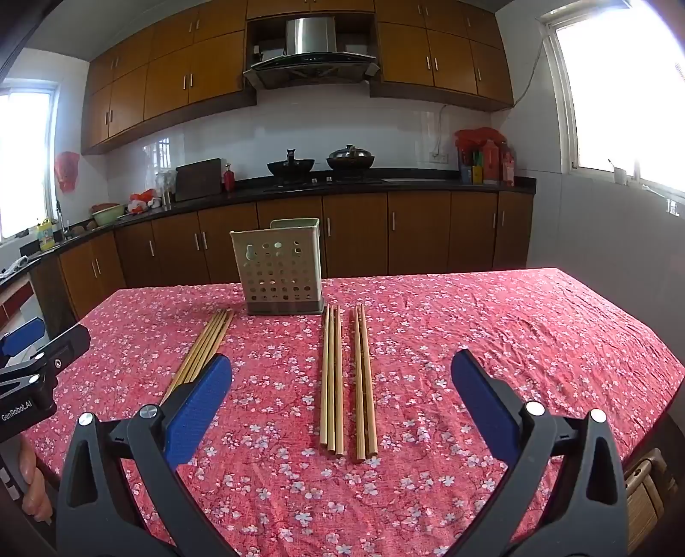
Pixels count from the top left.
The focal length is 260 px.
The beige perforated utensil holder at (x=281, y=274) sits 39 centimetres from the camera.
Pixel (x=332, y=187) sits 143 centimetres from the camera.
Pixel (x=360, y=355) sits 32 centimetres from the camera.
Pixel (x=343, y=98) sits 169 centimetres from the camera.
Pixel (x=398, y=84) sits 139 centimetres from the camera.
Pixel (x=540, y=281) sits 49 centimetres from the camera.
